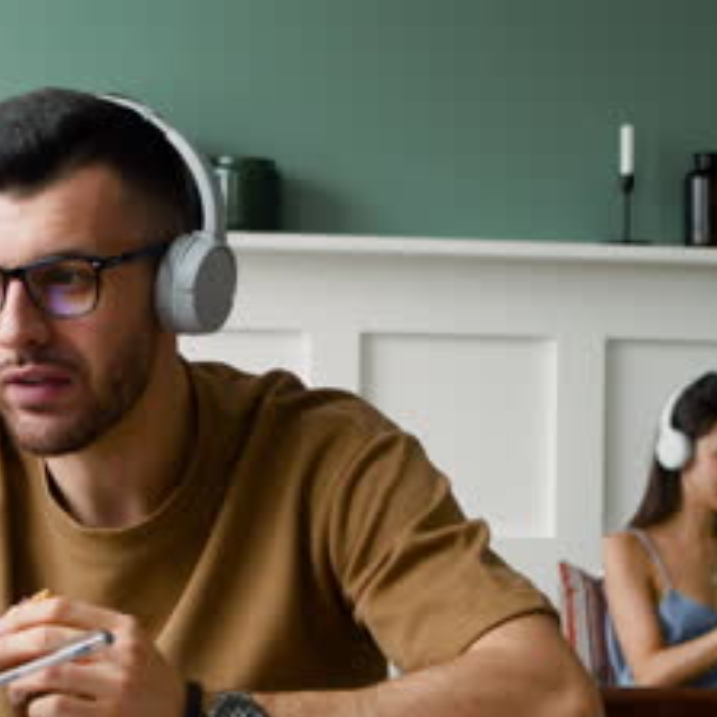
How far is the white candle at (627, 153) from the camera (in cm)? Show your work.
Endpoints: (626, 122), (626, 177)
Real size ≈ 10.6 cm
Size in the image = 177 - 122 = 55 px
Focal length ≈ 2180 px
Depth = focal length · real size / size in the image = 2180 · 10.6 / 55 = 420.1 cm
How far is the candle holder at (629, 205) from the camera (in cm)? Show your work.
Endpoints: (620, 176), (634, 244)
Real size ≈ 13.7 cm
Size in the image = √((634 - 620)² + (244 - 176)²) = 69 px
Depth = focal length · real size / size in the image = 2180 · 13.7 / 69 = 432.8 cm
